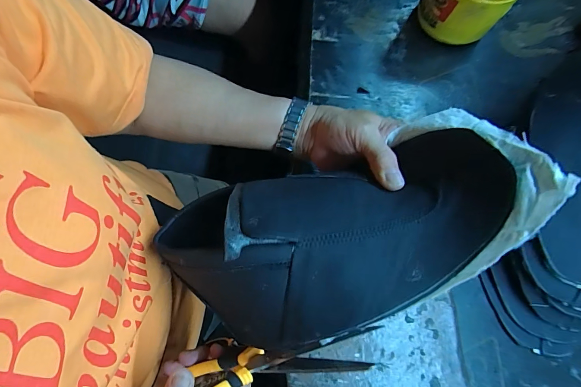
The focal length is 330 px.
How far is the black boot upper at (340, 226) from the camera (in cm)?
22.9
